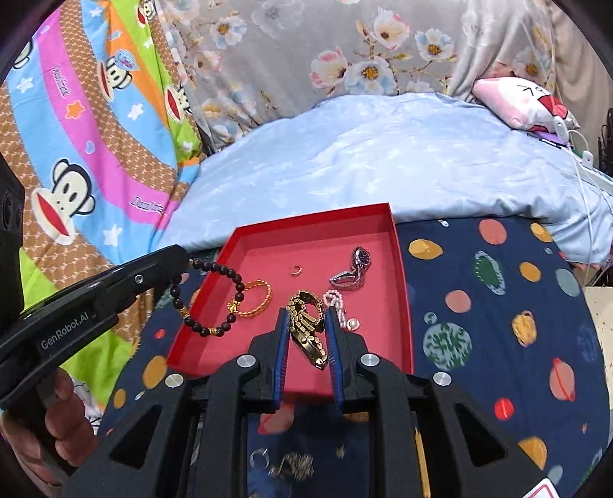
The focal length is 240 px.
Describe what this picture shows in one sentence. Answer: A black two-fingered gripper reaches towards a gold-coloured watch among other jewelry in a red tray on a bed with colourful, patterned covers.
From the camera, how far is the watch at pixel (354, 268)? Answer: 28.8 cm.
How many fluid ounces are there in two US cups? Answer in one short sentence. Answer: Two US cups hold 16 US fluid ounces.
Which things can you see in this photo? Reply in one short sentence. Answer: I can see a black gripper, pieces of jewelry, a red tray, patterned bedding, curtains and part of a hand.
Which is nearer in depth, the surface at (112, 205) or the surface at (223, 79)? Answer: The surface at (112, 205).
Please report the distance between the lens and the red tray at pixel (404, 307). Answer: 19.6 cm.
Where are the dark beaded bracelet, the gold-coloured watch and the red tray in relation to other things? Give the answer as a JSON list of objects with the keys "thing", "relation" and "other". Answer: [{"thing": "dark beaded bracelet", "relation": "on", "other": "left edge of the red tray"}, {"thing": "gold-coloured watch", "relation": "in", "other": "red tray"}, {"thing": "red tray", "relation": "on", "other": "dark blue patterned cloth"}]
